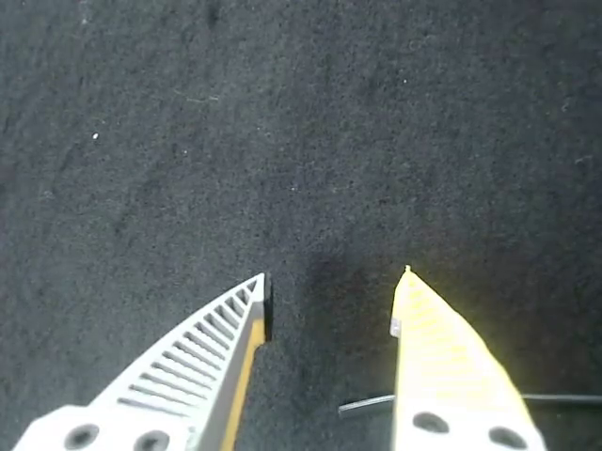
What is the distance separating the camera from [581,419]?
120 millimetres

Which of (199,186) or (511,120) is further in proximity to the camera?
(199,186)

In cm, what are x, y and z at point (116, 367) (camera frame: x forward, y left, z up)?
(15.6, 6.4, -5.4)

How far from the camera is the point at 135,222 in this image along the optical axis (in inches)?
6.15

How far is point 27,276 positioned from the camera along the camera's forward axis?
6.56 inches

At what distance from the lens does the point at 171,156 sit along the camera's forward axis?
0.154 meters

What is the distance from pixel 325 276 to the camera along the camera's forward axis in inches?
5.47

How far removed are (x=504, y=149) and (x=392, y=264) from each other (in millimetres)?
48

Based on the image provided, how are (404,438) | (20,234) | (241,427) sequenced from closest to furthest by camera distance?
(404,438), (241,427), (20,234)

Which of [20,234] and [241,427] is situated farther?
[20,234]

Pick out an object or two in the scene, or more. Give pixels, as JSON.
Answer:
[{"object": "thin cable", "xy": [365, 404]}]

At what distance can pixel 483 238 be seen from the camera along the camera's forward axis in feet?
0.421

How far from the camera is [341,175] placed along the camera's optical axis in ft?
0.456

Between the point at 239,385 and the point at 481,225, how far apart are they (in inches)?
3.29

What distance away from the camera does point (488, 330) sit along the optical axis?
12.7 centimetres

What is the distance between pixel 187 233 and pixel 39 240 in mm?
62

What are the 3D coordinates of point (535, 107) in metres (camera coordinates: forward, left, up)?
(0.126, -0.072, 0.033)

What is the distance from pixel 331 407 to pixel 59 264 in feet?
0.370
